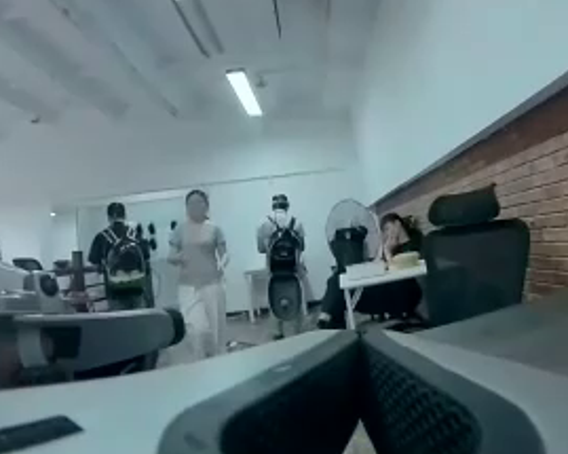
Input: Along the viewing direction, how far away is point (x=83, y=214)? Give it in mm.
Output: It's 5283 mm away.
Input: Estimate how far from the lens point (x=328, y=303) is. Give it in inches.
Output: Its depth is about 99.5 in.
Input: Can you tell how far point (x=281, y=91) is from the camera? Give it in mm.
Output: Somewhere near 4306 mm.
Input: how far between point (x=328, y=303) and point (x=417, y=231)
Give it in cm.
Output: They're about 104.3 cm apart.
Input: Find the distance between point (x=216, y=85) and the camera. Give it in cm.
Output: Close to 458.6 cm.
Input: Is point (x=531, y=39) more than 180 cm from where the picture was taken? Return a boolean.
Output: false
